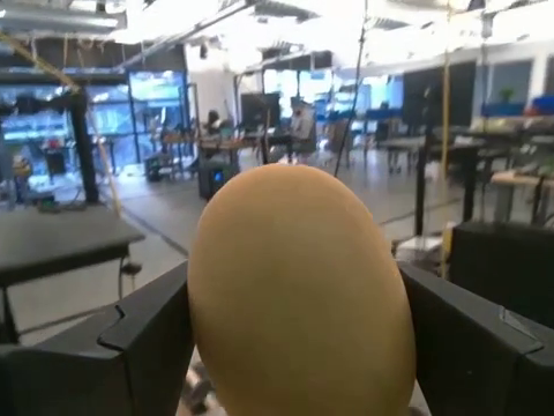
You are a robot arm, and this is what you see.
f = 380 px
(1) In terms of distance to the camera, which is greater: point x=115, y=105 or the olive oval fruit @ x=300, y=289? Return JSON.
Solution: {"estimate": "point x=115, y=105"}
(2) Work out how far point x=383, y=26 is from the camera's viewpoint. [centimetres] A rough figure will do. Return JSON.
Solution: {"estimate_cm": 522}
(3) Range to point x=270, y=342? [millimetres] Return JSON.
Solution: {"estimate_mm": 80}
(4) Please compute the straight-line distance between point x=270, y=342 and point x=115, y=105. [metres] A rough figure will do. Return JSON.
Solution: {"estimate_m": 6.22}
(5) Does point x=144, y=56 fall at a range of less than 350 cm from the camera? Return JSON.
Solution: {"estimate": false}
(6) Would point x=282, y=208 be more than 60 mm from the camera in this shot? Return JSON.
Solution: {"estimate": true}
